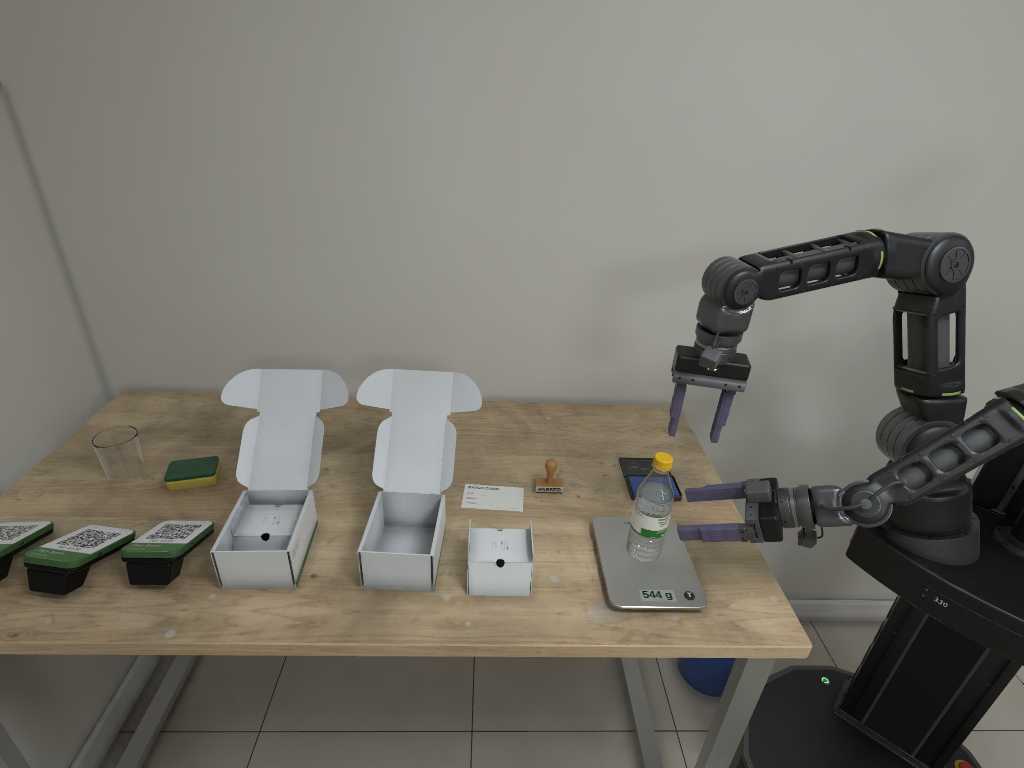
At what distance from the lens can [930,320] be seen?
87.3 cm

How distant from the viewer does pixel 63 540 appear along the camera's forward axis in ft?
3.167

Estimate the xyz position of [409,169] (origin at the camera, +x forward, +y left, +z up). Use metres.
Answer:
(1.253, 0.228, 0.478)

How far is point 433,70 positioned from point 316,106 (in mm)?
259

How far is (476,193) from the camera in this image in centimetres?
128.3

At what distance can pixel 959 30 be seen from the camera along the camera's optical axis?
3.789 feet

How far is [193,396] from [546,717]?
1354mm

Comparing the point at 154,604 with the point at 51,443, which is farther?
the point at 51,443

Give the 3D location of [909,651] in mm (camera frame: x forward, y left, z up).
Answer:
(1283, -907, -610)

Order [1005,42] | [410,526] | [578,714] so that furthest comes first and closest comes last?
[578,714]
[1005,42]
[410,526]

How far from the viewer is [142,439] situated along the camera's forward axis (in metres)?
1.303

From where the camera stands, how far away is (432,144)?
48.42 inches

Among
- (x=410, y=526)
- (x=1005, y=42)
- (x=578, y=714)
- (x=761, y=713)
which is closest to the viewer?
(x=410, y=526)

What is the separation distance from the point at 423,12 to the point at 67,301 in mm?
1068

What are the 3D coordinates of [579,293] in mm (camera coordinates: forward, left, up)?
(1407, -169, 226)

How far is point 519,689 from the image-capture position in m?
1.740

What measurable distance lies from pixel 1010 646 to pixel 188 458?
1563 mm

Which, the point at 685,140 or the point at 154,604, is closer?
the point at 154,604

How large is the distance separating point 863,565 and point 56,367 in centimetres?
178.0

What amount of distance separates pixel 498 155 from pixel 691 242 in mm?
502

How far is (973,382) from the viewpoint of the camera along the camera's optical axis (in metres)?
1.569

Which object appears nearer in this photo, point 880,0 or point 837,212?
point 880,0

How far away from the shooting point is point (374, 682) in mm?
1736
